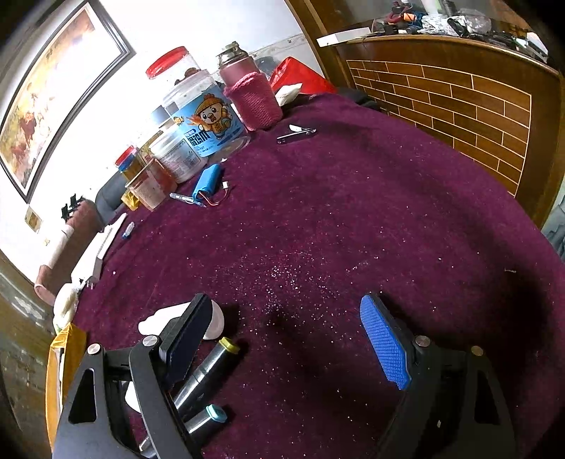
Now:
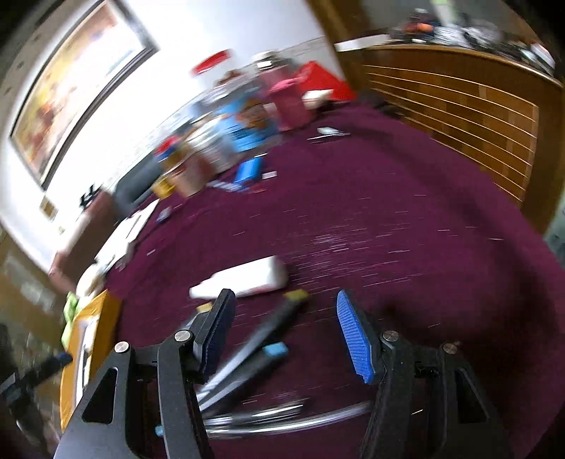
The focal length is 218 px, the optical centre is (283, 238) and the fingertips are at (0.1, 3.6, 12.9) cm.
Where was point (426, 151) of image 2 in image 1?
[410, 147]
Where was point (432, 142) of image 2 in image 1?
[416, 137]
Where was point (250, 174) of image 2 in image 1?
[208, 184]
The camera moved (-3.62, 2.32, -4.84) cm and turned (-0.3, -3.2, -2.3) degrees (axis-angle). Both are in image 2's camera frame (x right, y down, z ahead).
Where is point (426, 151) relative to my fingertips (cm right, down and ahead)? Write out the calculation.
Match in image 1: (410, 147)
Lens distortion: too large to triangulate
Depth by eye ≈ 21.3 cm
Right of the camera ≈ 17.8 cm
Down from the camera ≈ -10.9 cm
From the fingertips = (right, down, depth) − fingertips = (17.8, -10.9, 21.3) − (0.1, 3.6, 12.9) = (17.7, -14.5, 8.4) cm
Between the fingers? no
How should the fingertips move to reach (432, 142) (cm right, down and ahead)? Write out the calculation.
Match in image 1: (416, 137)
Lens distortion: too large to triangulate
Depth by eye ≈ 21.6 cm
Right of the camera ≈ 19.5 cm
Down from the camera ≈ -12.6 cm
From the fingertips = (right, down, depth) − fingertips = (19.5, -12.6, 21.6) − (0.1, 3.6, 12.9) = (19.4, -16.2, 8.7) cm
Between the fingers? no
